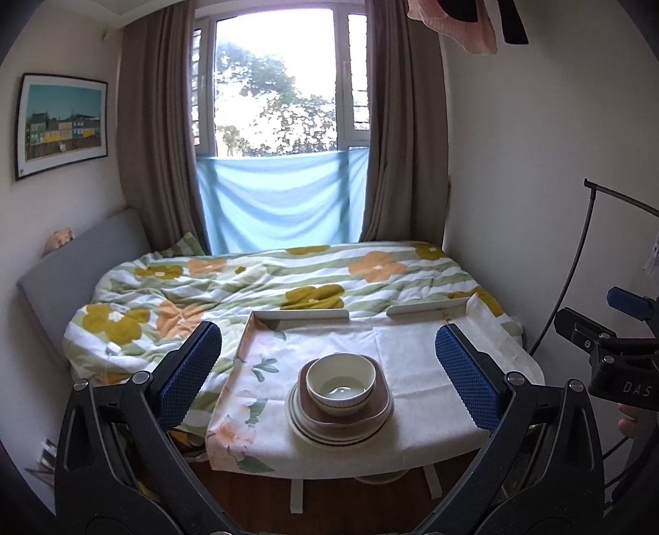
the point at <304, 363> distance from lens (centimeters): 56
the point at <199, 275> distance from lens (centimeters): 125
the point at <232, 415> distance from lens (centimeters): 41
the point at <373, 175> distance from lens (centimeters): 160
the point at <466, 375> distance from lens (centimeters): 8
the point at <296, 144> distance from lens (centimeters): 165
